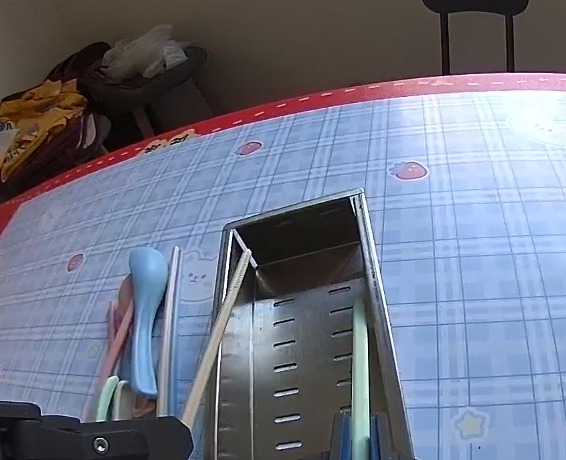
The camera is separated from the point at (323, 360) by 0.227 m.
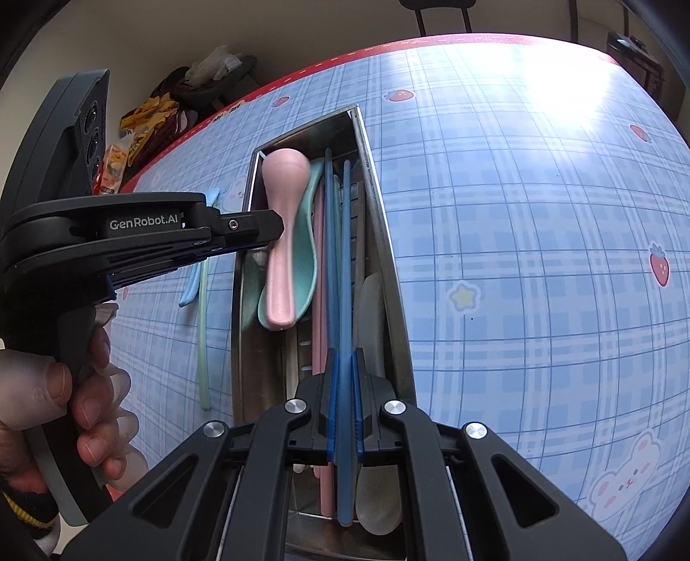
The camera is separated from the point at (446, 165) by 0.167 m.
